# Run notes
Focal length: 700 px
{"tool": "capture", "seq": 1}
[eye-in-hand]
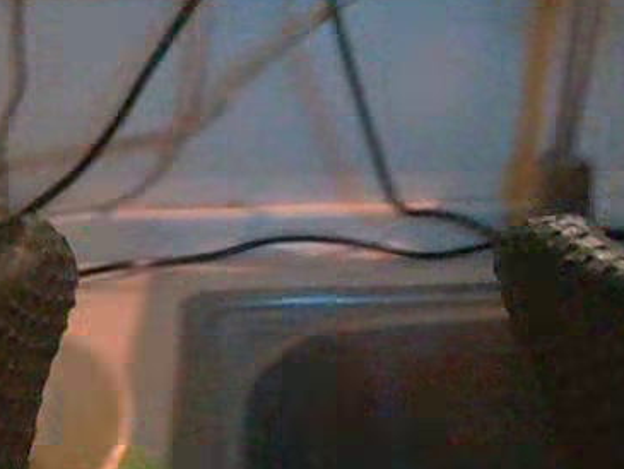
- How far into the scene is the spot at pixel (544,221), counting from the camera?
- It's 10.2 cm away.
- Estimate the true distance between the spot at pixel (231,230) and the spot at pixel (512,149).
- About 21.0 cm apart.
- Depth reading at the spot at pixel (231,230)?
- The spot at pixel (231,230) sits about 50.2 cm away.
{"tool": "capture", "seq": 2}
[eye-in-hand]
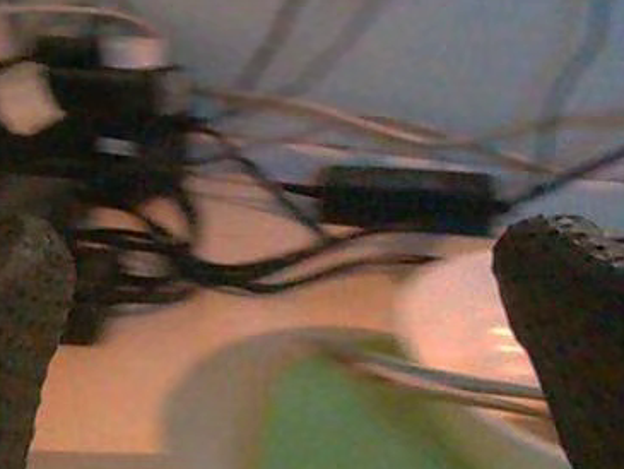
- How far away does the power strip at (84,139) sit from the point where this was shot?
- The power strip at (84,139) sits about 51.4 cm away.
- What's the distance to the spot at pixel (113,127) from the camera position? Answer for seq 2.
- About 51.5 cm from the camera.
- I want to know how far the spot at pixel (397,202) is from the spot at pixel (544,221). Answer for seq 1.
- About 41.6 cm apart.
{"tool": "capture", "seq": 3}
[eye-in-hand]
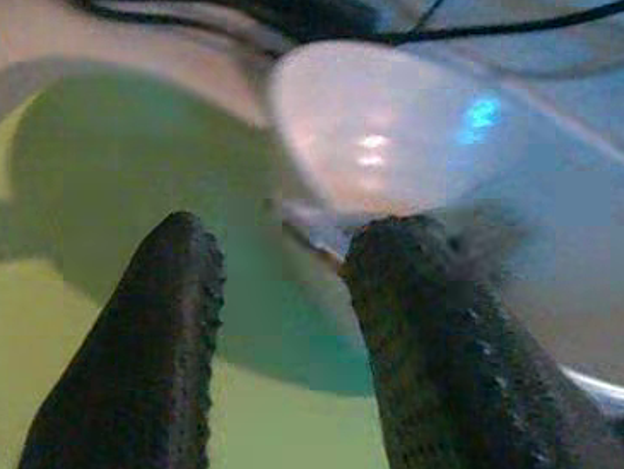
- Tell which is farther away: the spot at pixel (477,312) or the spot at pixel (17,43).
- That's the spot at pixel (17,43).
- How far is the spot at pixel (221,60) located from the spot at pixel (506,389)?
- About 33.6 cm apart.
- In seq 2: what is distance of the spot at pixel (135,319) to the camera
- Approximately 39.1 cm.
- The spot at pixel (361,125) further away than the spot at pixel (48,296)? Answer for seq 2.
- Yes.
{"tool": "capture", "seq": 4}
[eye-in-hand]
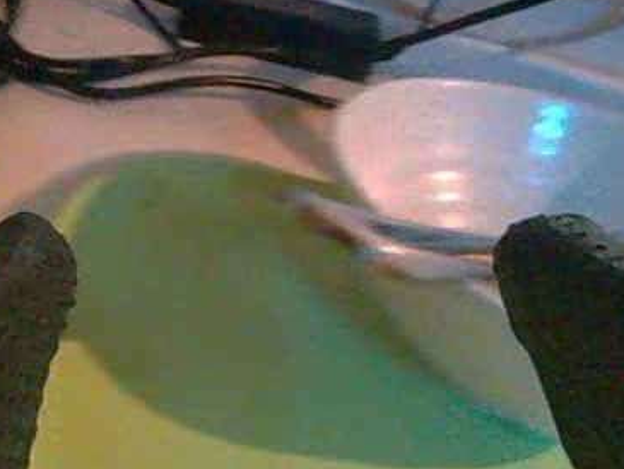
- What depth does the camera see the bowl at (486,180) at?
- The bowl at (486,180) sits about 26.1 cm away.
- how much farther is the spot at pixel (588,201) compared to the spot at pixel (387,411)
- The spot at pixel (588,201) is farther by 5.8 cm.
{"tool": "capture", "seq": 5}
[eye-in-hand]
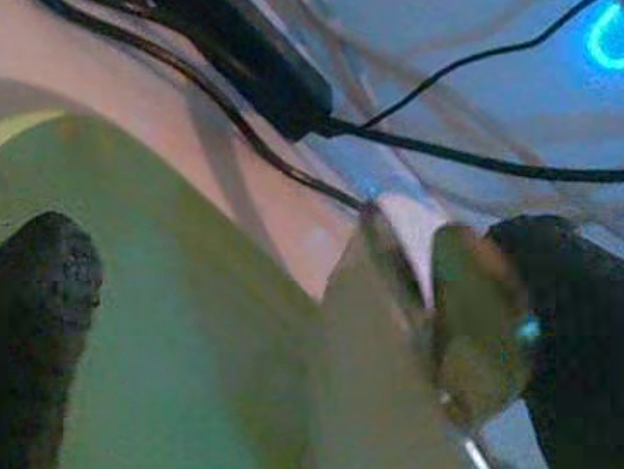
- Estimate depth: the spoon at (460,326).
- The depth is 10.3 cm.
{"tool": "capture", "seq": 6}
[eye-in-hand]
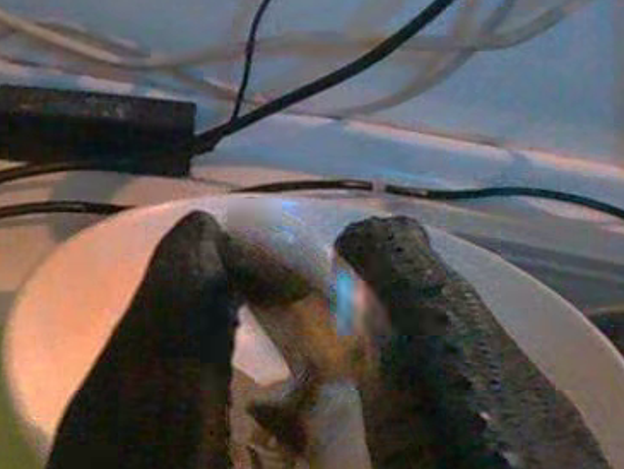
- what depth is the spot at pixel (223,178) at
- Approximately 42.1 cm.
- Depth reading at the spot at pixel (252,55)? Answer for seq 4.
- I'd say 42.2 cm.
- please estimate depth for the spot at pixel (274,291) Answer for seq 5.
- Depth: 24.6 cm.
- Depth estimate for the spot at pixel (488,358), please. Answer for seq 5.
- I'd estimate 9.9 cm.
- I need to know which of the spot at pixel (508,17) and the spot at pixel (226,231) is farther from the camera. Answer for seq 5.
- It would be the spot at pixel (508,17).
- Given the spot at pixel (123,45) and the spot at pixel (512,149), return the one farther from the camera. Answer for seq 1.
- The spot at pixel (512,149) is farther.
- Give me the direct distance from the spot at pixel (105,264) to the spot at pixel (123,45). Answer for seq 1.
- It's about 15.5 cm.
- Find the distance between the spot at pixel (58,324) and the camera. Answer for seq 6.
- Roughly 17.6 cm.
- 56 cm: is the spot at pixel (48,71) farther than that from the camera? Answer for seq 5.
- No.
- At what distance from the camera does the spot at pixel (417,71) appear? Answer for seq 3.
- That's 27.7 cm.
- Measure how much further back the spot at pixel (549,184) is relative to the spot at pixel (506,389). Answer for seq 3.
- I'd say 21.2 cm.
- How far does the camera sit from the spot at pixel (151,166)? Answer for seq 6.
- Close to 40.7 cm.
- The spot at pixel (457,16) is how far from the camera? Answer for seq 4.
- Depth: 44.6 cm.
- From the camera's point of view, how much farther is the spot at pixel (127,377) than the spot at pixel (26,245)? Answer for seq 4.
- 9.9 cm farther.
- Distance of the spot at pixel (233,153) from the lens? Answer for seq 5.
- 32.7 cm or so.
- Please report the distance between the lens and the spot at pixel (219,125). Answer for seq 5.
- 33.3 cm or so.
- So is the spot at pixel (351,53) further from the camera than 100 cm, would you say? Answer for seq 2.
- No.
